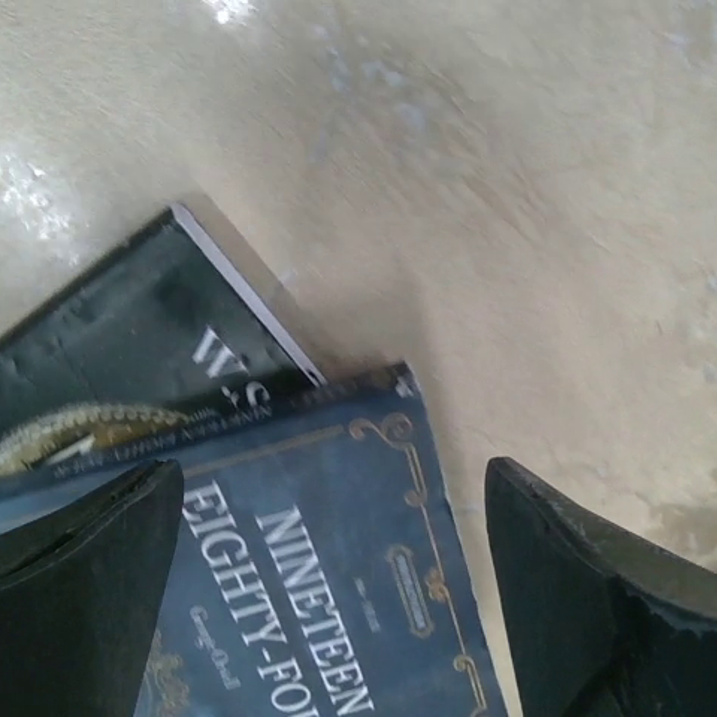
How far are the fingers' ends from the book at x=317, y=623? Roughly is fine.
About 8 cm

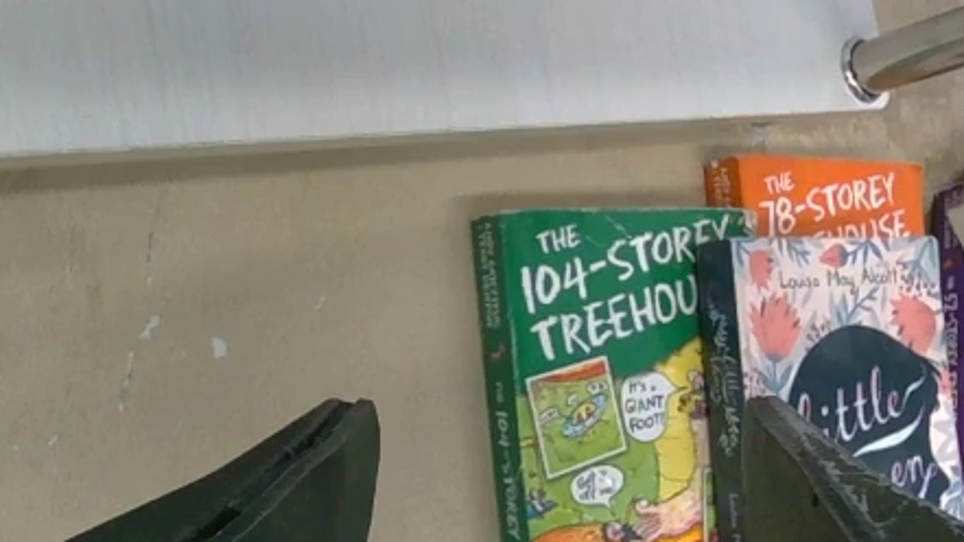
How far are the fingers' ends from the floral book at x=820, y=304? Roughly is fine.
About 28 cm

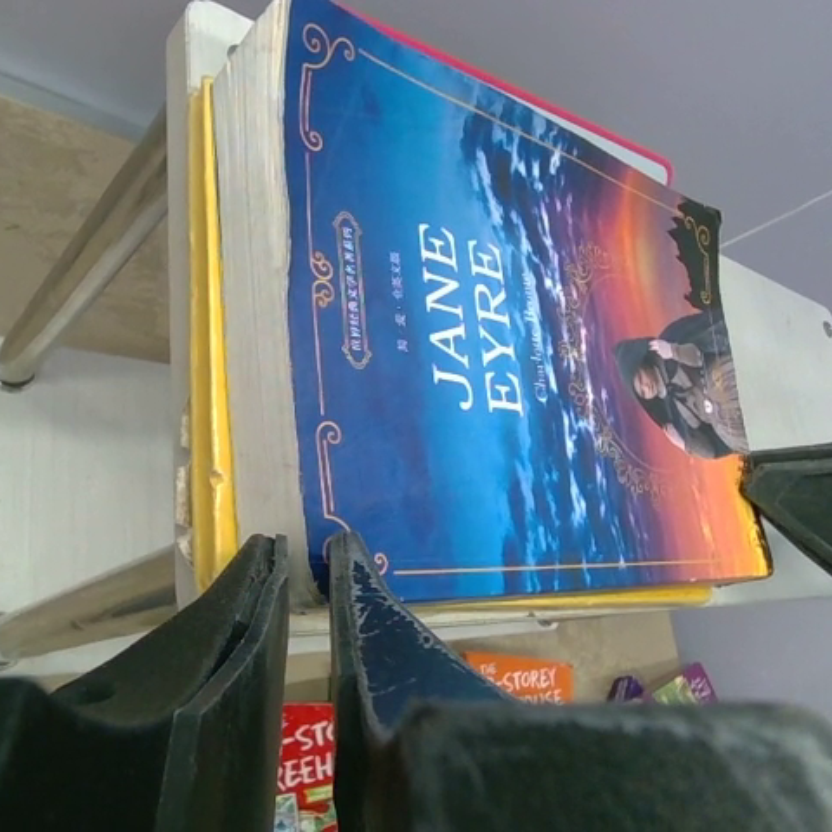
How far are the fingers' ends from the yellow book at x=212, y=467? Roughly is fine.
About 3 cm

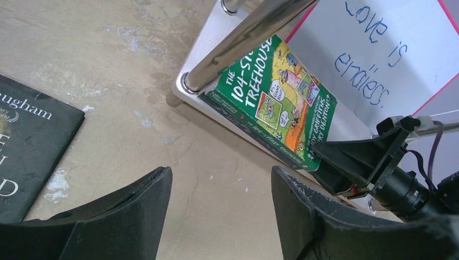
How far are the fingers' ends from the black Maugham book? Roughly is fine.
About 22 cm

